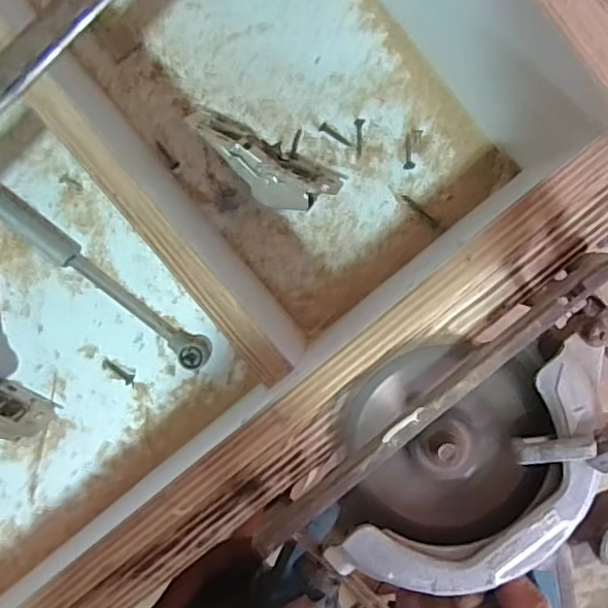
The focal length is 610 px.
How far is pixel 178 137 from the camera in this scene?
1.480 ft

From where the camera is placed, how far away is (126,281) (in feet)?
1.521

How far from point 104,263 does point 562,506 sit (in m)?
0.351

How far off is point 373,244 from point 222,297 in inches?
5.49

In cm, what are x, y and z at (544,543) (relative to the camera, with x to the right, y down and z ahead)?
(11.2, 11.2, 27.0)

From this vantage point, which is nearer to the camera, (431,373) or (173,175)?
(431,373)

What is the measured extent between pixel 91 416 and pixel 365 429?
27.0 centimetres

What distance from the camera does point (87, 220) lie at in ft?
1.522

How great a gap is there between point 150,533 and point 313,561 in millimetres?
83

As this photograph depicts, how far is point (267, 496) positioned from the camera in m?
0.299

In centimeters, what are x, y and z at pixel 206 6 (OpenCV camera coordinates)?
(-6.6, -20.4, 44.2)

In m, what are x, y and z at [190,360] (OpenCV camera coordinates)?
(-0.082, 0.043, 0.450)

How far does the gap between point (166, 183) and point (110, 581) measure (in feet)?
0.857

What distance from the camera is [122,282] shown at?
463mm

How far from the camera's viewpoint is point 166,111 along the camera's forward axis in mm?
450

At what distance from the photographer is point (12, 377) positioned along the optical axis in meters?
0.478

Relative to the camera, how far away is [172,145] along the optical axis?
451 mm

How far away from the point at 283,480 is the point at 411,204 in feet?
0.743

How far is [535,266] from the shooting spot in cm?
27.8
